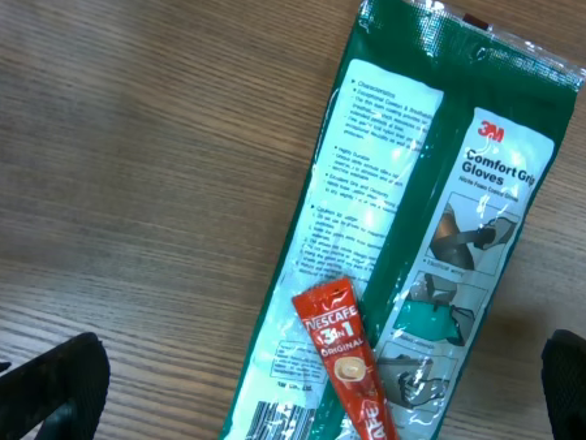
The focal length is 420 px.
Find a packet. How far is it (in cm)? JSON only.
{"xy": [324, 303], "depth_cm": 23.4}
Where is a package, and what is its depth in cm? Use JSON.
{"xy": [452, 100], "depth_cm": 22.4}
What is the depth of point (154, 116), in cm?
22.1
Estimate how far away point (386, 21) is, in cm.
21.9
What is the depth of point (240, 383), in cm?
23.8
